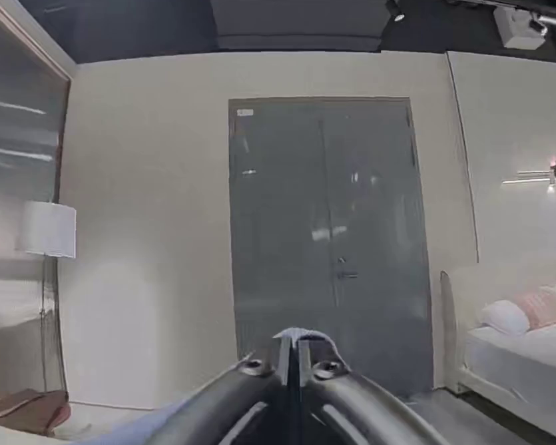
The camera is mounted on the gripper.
Could you estimate how far the point at 422,376 is from the camera?
(A) 2.63 meters (B) 1.29 meters
A

I'd like the distance from the camera to the point at 372,148.
(A) 11.52 meters (B) 2.79 meters (C) 23.41 meters (D) 5.66 meters
B

How far are the point at 372,148 and the point at 193,31 from each other?
(A) 5.16 meters (B) 1.78 meters (C) 8.80 meters (D) 3.03 meters
B

Can you tell if the point at 0,203 is more than 0.9 meters away from the camera?
(A) Yes (B) No
A

